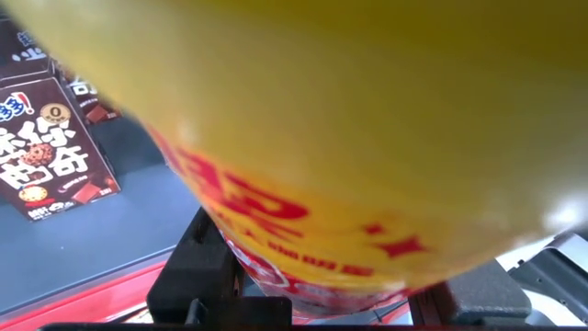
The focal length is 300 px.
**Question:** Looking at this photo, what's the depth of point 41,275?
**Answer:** Approx. 280 millimeters.

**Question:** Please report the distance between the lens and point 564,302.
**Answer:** Approx. 377 millimeters.

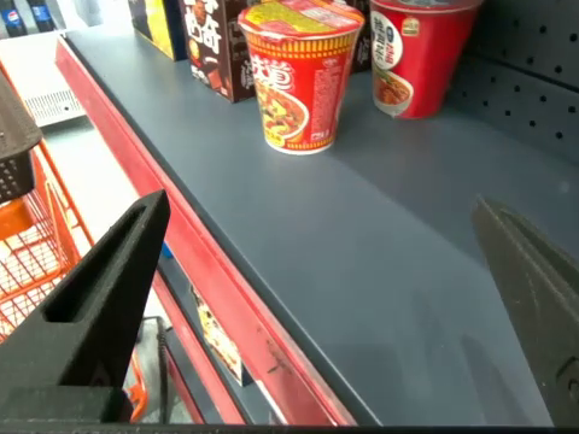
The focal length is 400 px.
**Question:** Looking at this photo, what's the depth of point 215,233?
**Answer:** Approx. 309 millimeters.

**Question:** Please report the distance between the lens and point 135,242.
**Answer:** Approx. 98 millimeters.

